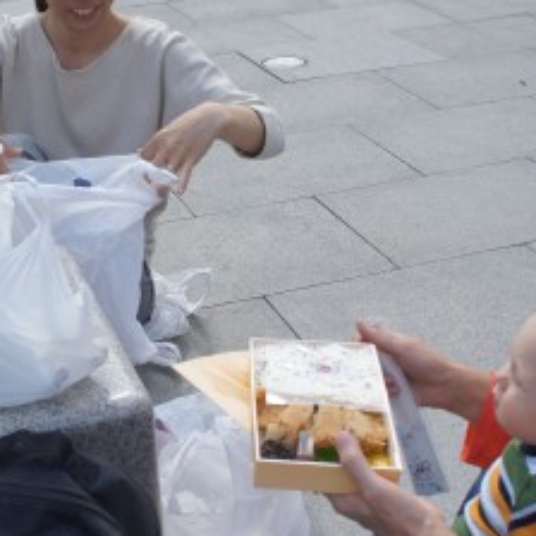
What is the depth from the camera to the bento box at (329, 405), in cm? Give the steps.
Opposite edges: (325, 340), (325, 494)
Physical size parallel to the image plane ≈ 24.4 cm
Size in the image = 494 - 340 = 154 px
Focal length ≈ 1080 px
Depth = focal length × physical size / size in the image = 1080 × 24.4 / 154 = 171.1 cm
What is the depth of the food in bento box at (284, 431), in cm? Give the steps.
Opposite edges: (258, 432), (311, 433)
Physical size parallel to the image plane ≈ 8.3 cm
Size in the image = √((311 - 258)² + (433 - 432)²) = 53 px
Depth = focal length × physical size / size in the image = 1080 × 8.3 / 53 = 169.1 cm
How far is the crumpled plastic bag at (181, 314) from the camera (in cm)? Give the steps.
Opposite edges: (184, 269), (172, 363)
Physical size parallel to the image plane ≈ 29.7 cm
Size in the image = √((184 - 172)² + (363 - 269)²) = 95 px
Depth = focal length × physical size / size in the image = 1080 × 29.7 / 95 = 337.6 cm
